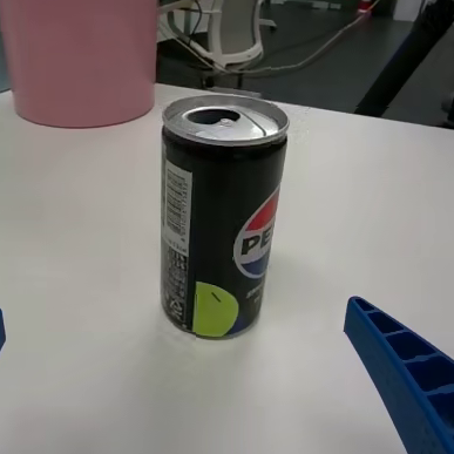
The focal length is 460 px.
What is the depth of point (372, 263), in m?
0.271
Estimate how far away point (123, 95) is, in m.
0.438
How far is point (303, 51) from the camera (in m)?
4.302
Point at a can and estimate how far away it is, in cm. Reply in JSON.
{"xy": [221, 175], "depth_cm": 17.4}
